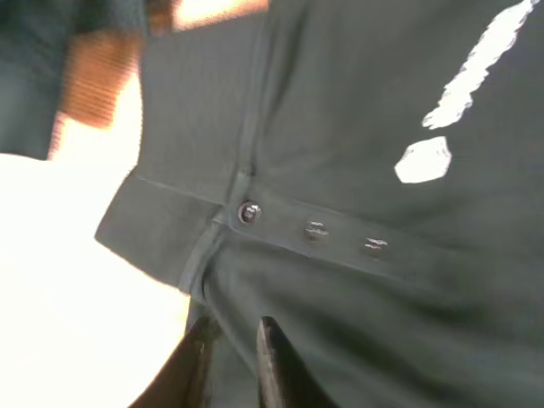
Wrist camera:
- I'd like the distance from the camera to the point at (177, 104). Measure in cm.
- 18.6 cm.
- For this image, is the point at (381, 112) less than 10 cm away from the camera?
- No.
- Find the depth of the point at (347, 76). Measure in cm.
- 18.8 cm.
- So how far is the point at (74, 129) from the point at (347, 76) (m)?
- 0.148 m.
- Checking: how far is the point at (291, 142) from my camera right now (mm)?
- 189 mm.
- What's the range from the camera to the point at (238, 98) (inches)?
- 7.3 in.
